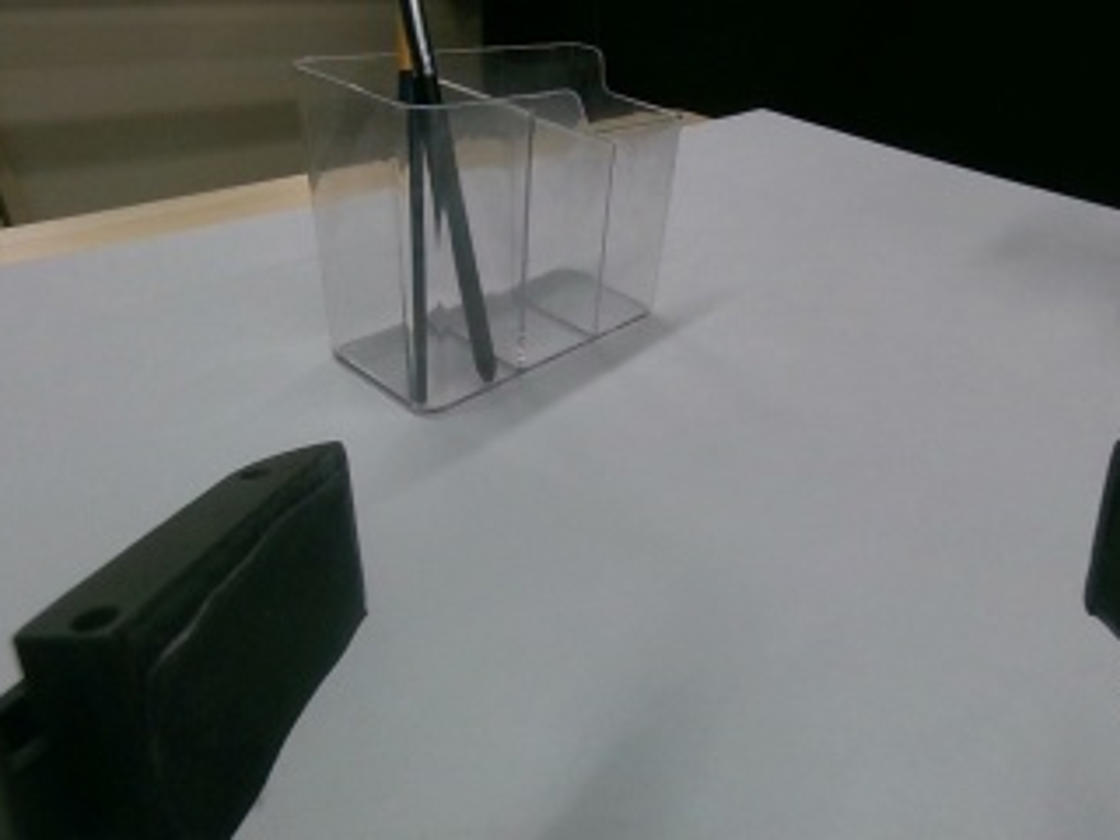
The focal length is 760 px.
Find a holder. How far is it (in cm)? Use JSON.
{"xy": [491, 194], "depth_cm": 23.1}
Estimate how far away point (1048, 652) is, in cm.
20.4
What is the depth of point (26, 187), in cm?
122.1
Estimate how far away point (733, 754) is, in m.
0.17
